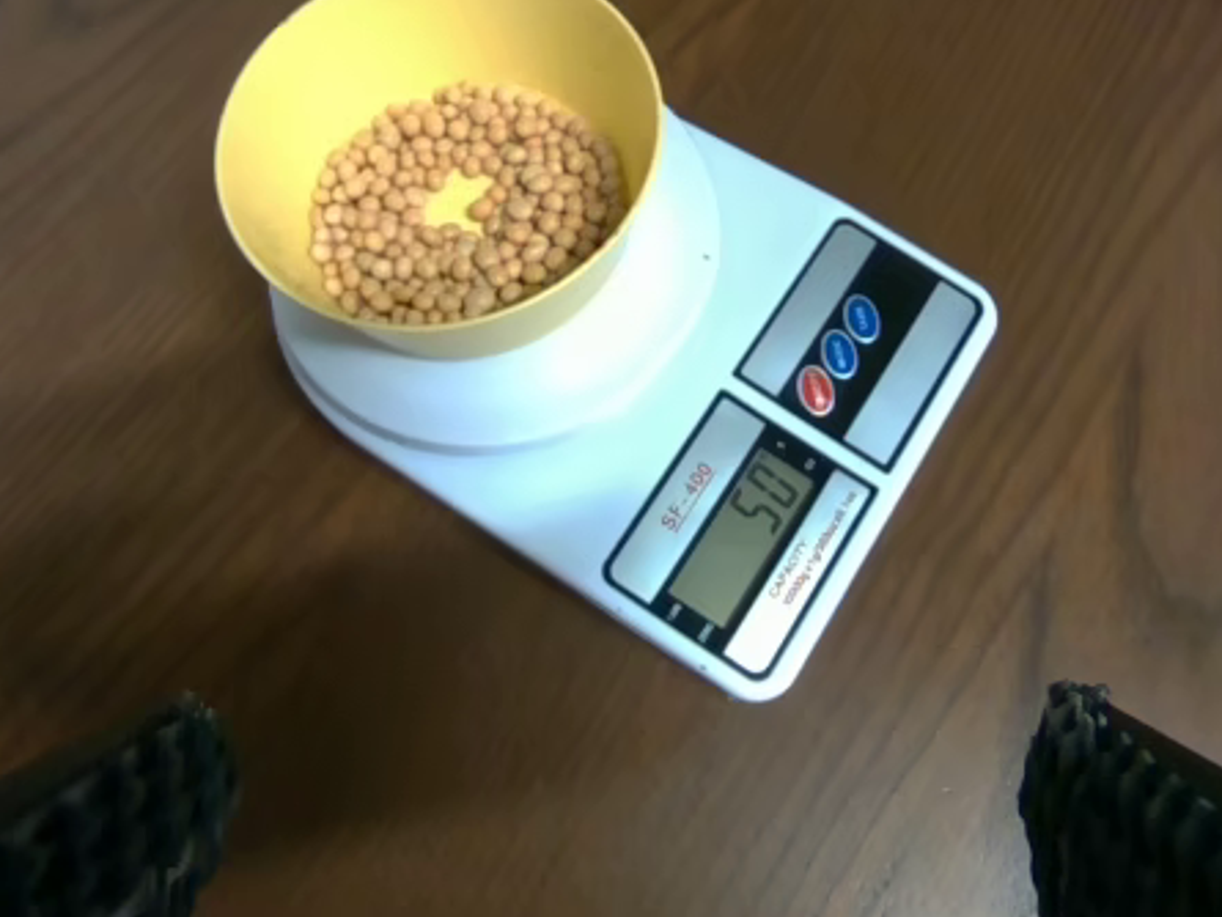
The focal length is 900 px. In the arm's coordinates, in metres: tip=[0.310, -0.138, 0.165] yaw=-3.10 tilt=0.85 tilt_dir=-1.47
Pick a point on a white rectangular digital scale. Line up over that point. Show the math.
White rectangular digital scale: at (679, 448)
Spot straight below the gripper: (667, 780)
Error right in the image: about 0.004 m
Error up in the image: about 0.092 m
Image right, in the arm's axes = (cos(yaw), sin(yaw)) = (cos(-3.10), sin(-3.10)) = (-0.999, -0.042)
Image up, in the arm's axes = (-sin(yaw), cos(yaw)) = (0.042, -0.999)
Move = error right * image right + error up * image up = 0.004 * (-0.999, -0.042) + 0.092 * (0.042, -0.999) = (0.000, -0.092) m
New position = tip + move = (0.310, -0.138) + (0.000, -0.092) = (0.310, -0.230) m
Distance to move = sqrt(0.000^2 + (-0.092)^2) = 0.092 m
Lined up already (within 0.02 m)? 0.092 >= 0.02, so no
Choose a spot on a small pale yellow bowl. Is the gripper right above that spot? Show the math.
Small pale yellow bowl: at (443, 20)
Spot straight below the gripper: (667, 780)
Error right in the image: about -0.064 m
Error up in the image: about 0.210 m
Image right, in the arm's axes = (cos(yaw), sin(yaw)) = (cos(-3.10), sin(-3.10)) = (-0.999, -0.042)
Image up, in the arm's axes = (-sin(yaw), cos(yaw)) = (0.042, -0.999)
Move = error right * image right + error up * image up = -0.064 * (-0.999, -0.042) + 0.210 * (0.042, -0.999) = (0.073, -0.207) m
New position = tip + move = (0.310, -0.138) + (0.073, -0.207) = (0.383, -0.345) m
Distance to move = sqrt(0.073^2 + (-0.207)^2) = 0.219 m
Lined up (within 0.02 m)? 0.219 >= 0.02, so no
